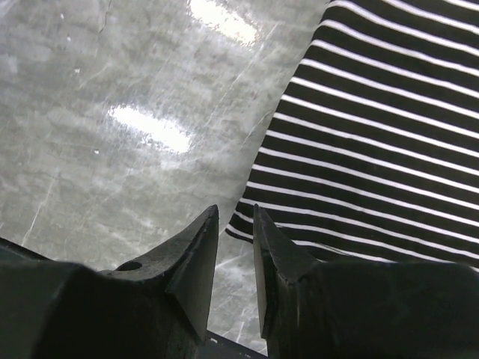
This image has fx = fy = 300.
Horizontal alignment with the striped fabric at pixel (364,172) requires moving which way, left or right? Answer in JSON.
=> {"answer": "right"}
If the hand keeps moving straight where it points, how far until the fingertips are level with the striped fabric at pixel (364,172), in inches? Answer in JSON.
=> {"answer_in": 1.1}
